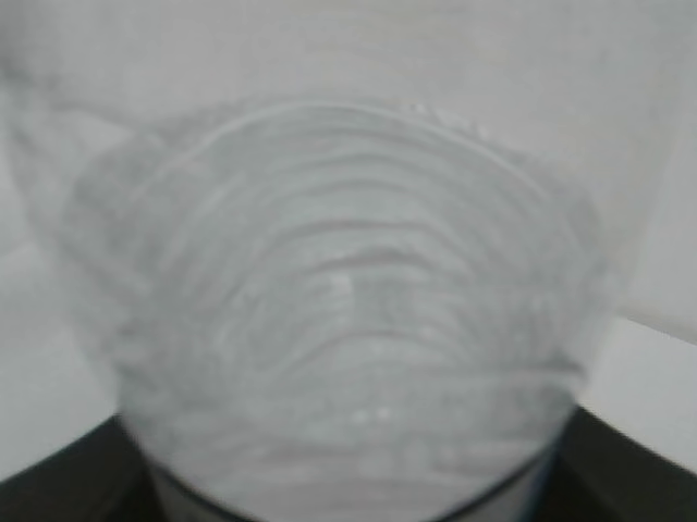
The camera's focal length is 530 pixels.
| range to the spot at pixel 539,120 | 35.5 centimeters |
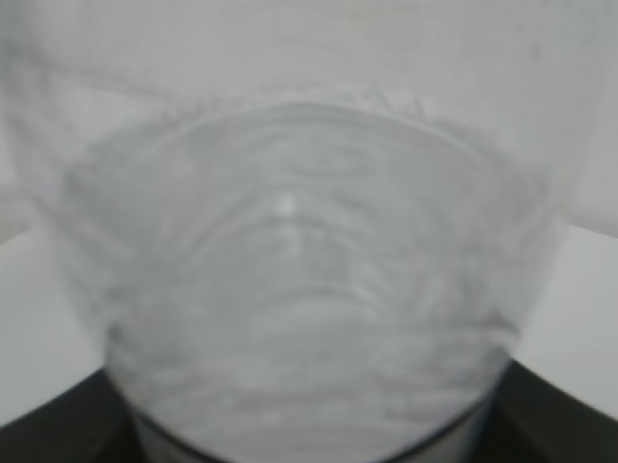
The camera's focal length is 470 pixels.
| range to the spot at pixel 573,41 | 30.1 centimeters |
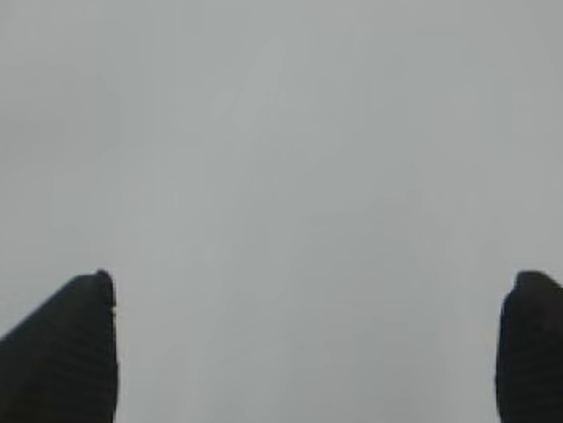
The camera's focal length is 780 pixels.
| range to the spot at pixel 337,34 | 48.3 centimeters |
